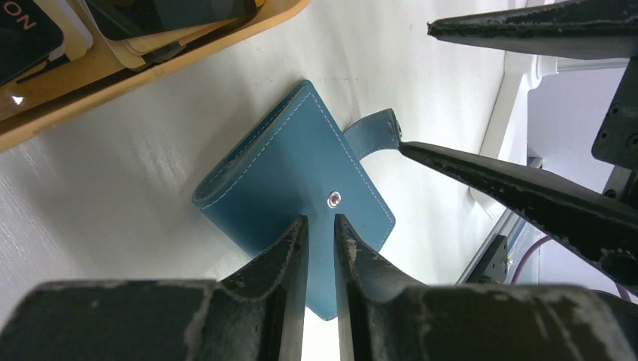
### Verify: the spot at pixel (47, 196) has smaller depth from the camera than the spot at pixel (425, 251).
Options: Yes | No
Yes

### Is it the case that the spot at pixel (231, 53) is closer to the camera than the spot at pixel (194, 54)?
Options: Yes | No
No

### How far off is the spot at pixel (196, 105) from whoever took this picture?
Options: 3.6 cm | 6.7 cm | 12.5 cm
12.5 cm

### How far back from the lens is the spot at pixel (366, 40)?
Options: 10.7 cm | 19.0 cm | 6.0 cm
19.0 cm

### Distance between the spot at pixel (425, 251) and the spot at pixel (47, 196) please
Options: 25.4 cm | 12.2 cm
25.4 cm

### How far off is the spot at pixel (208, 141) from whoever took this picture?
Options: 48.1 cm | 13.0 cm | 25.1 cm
13.0 cm

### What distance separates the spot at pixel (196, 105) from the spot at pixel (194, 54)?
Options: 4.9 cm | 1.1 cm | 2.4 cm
4.9 cm

